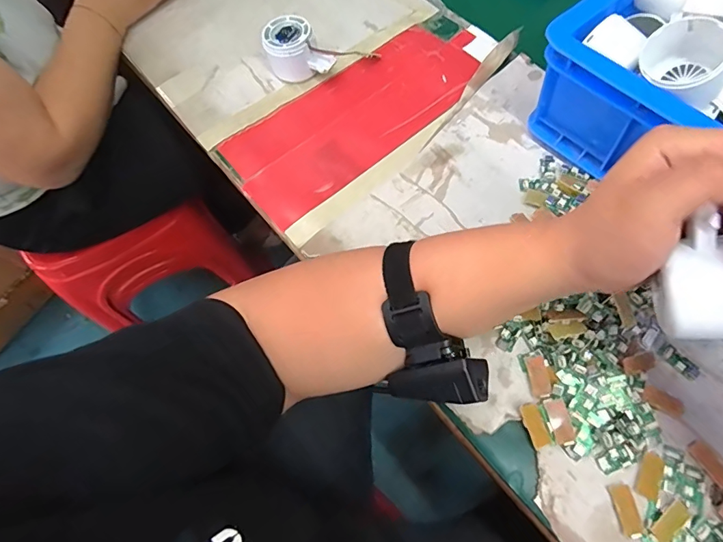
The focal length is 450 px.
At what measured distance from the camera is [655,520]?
1.015ft

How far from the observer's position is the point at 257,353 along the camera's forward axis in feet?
1.15

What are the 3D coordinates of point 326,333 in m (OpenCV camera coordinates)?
(-0.025, 0.046, 0.348)

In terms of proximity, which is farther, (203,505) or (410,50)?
(410,50)

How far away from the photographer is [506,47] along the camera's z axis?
482mm

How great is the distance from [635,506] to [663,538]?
2.3 centimetres

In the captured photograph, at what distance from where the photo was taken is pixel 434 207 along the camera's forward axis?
1.440 feet

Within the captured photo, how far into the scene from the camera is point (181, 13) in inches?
23.78

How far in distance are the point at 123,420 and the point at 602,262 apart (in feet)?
0.90

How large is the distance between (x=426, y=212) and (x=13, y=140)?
0.44 metres

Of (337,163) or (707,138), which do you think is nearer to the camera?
(707,138)

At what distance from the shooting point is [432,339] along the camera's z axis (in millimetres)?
313

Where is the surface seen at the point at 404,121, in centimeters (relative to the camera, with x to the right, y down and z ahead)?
(5.0, -16.9, 48.5)

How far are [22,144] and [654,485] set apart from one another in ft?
2.20

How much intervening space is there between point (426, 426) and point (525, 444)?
0.75 meters

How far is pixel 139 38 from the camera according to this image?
593mm

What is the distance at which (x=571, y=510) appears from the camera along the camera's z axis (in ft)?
1.05

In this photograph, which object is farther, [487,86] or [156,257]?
[156,257]

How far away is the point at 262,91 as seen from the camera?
0.53 meters

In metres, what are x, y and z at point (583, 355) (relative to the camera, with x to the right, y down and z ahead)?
(0.178, 0.066, 0.348)

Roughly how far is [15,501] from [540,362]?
12.87 inches

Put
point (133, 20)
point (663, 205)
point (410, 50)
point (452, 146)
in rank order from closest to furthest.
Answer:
1. point (663, 205)
2. point (452, 146)
3. point (410, 50)
4. point (133, 20)

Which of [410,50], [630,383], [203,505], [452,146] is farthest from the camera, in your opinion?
[410,50]
